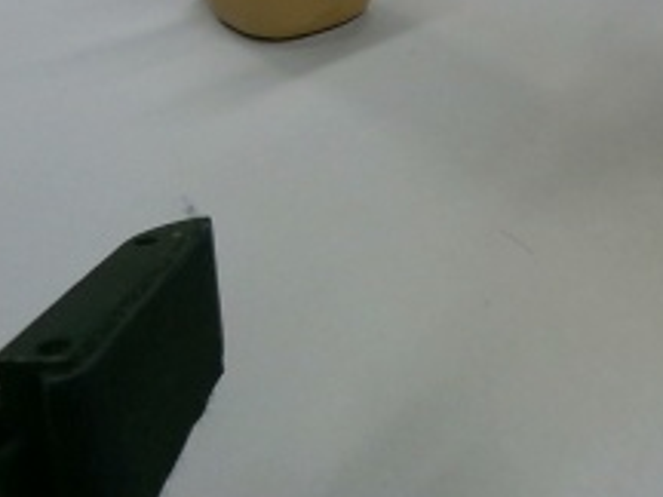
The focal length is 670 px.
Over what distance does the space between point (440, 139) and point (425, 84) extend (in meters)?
0.040

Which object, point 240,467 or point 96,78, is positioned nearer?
point 240,467

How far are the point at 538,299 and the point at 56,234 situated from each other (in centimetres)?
15.4

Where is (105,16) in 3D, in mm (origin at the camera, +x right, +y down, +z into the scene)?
(-101, -105, 309)

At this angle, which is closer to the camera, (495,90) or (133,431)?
(133,431)

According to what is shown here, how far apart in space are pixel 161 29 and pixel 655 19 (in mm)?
269

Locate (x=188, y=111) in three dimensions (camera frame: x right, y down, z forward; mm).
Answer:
(-55, -54, 266)

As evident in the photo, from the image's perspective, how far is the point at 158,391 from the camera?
0.081m

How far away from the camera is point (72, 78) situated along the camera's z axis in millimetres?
276

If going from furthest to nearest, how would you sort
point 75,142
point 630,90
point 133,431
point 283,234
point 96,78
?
point 630,90 → point 96,78 → point 75,142 → point 283,234 → point 133,431

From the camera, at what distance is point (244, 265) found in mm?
215

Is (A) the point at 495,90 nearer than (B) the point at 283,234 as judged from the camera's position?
No

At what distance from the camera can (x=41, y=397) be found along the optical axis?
0.219 ft

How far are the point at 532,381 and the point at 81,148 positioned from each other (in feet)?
0.571

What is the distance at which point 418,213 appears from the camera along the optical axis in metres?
0.236

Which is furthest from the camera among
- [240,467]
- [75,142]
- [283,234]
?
[75,142]

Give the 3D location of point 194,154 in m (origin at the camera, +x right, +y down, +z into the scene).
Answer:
(-0.049, -0.035, 0.250)

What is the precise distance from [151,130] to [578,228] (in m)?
0.163

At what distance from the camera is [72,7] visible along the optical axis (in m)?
0.312

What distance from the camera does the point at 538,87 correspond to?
0.297 meters

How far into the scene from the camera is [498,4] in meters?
0.351

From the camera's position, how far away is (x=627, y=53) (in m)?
0.327

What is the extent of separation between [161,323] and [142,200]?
15.8 cm
